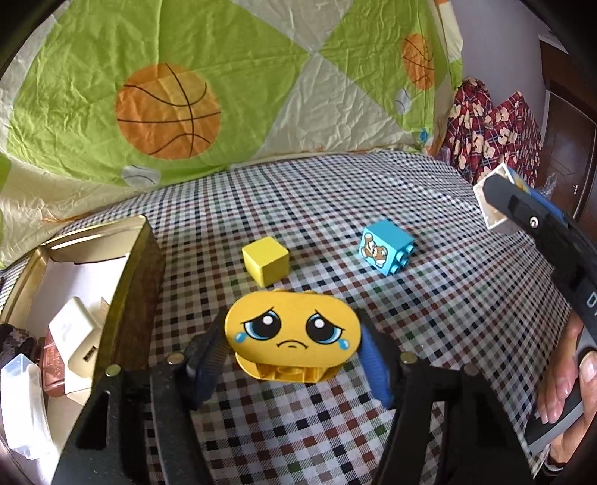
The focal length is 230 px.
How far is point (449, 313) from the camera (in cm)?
15.9
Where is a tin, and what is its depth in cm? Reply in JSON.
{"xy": [138, 276], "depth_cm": 14.4}
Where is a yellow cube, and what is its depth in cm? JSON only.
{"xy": [266, 264], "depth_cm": 17.2}
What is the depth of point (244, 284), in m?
0.188
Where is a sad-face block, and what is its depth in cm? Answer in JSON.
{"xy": [293, 330], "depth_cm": 9.5}
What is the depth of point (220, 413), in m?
0.108
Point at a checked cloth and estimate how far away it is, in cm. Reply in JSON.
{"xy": [429, 299], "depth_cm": 17.3}
